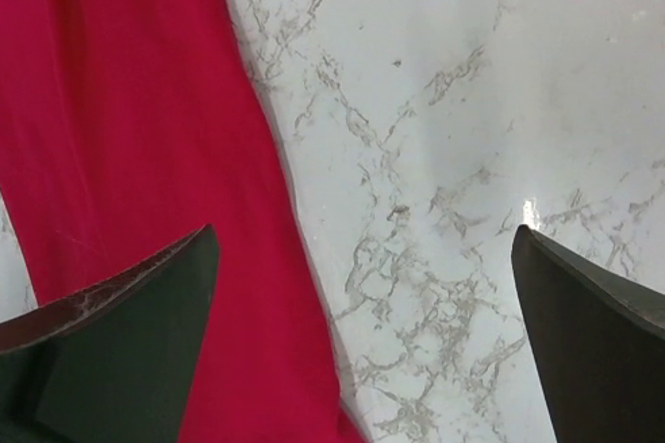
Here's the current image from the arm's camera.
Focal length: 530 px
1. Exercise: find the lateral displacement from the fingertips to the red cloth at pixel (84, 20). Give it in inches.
6.4 inches to the left, roughly.
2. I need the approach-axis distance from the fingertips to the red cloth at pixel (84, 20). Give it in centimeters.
18.6 centimeters more.
